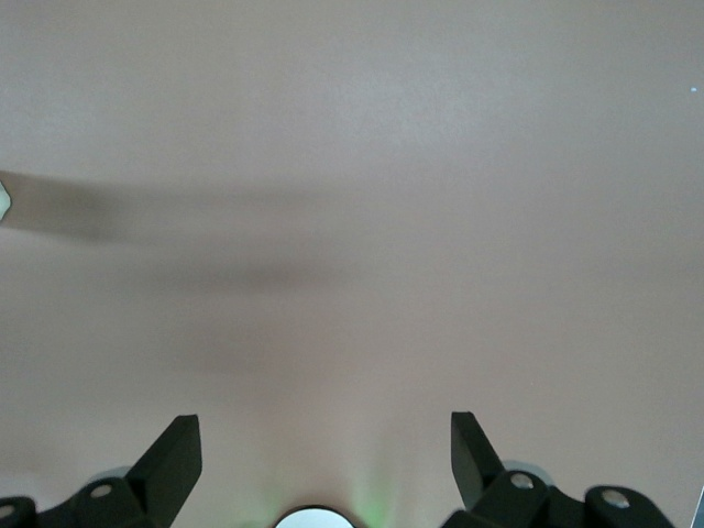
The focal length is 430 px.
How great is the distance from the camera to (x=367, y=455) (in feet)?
2.247

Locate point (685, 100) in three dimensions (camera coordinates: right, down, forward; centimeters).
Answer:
(43.0, -21.4, 54.7)

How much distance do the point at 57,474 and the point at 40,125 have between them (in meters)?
0.535

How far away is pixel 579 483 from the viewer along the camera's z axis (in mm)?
715

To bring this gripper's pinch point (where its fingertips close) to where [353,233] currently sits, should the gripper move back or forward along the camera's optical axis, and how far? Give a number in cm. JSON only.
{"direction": "forward", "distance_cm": 41.8}

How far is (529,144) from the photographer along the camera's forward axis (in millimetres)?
557

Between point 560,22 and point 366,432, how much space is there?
2.064 feet

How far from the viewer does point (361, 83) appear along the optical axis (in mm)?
529

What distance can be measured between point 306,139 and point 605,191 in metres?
0.411

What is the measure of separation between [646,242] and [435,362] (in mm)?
346

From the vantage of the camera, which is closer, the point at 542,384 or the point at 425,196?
the point at 425,196

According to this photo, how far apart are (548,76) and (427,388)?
1.525ft

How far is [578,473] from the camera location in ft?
2.327

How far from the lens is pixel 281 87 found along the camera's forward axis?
1.728 ft

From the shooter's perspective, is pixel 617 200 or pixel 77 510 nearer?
pixel 77 510

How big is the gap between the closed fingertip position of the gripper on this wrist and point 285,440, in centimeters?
56.1

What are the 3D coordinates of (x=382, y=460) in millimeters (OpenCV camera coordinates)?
(45, 316, 688)

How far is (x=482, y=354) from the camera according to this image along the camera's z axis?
0.641m

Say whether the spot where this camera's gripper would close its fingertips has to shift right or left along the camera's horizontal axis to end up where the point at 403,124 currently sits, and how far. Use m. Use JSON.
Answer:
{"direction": "right", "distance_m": 0.073}

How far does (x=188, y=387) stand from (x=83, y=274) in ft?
0.721

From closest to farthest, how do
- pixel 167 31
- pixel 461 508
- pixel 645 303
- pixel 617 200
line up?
1. pixel 167 31
2. pixel 617 200
3. pixel 645 303
4. pixel 461 508

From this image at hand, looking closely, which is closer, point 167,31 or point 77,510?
point 77,510

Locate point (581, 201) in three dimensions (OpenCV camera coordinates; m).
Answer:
(0.311, -0.088, 0.580)

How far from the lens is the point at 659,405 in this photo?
26.64 inches

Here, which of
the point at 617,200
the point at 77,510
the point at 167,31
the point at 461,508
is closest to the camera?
the point at 77,510

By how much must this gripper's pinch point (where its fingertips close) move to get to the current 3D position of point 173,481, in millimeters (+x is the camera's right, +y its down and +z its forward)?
(-43, 4, -38)

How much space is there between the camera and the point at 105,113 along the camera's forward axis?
528 mm
